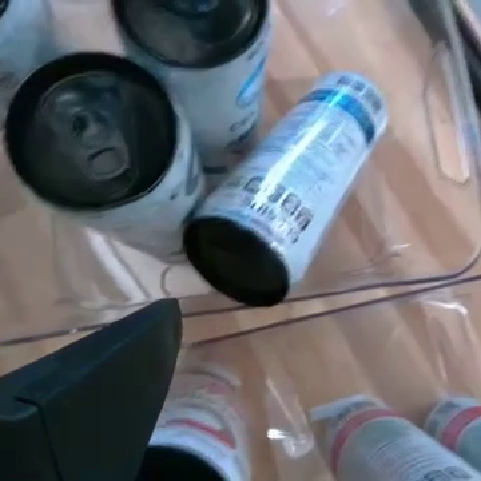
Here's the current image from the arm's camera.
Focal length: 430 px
State the lateral offset of the soda can at (257, 231) with respect to the gripper tips. Give it in cm. Round it.
Answer:
3 centimeters to the left
If the gripper were to line up with the silvery lid at (191, 32), would it shift left or right?
Answer:
left
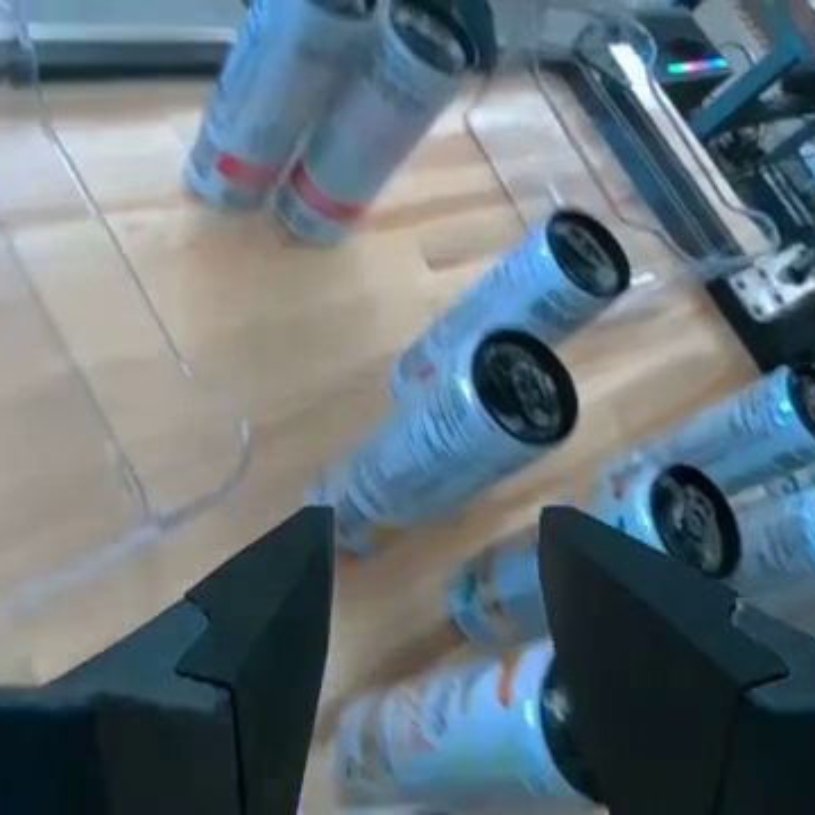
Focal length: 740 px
State the lateral offset of the soda can at (309, 37) with respect to the gripper tips. Give it in cm. Round it.
Answer:
5 centimeters to the left
If the gripper were to line up with the white can at (453, 743), would it shift left or right?
Answer:
right
